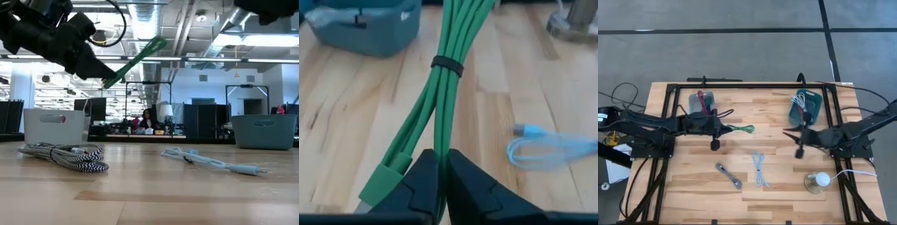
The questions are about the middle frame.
Depth to the green plug at 385,183, please. In centimeters, please. Roughly is fine. Around 10 centimetres.
Estimate how far from the lens the surface at 305,40 is. In centimeters, please. Roughly is fine. Around 47 centimetres.
What's the range from the camera to the surface at 449,15 in centimeters? Roughly is fine. Around 11 centimetres.
I need to know: is the surface at 501,29 over 90 centimetres from the camera? No.
Distance of the surface at 376,186 from camera < 4 centimetres? No.
What's the camera depth reading for the surface at 447,57 in centimeters? Roughly is fine. Around 11 centimetres.
If I'm looking through this camera, how far away is the surface at 470,129 in centimeters? Roughly is fine. Around 31 centimetres.
How far does the surface at 447,57 sit from the green plug at 385,183 in centimeters? Roughly is fine. Around 6 centimetres.
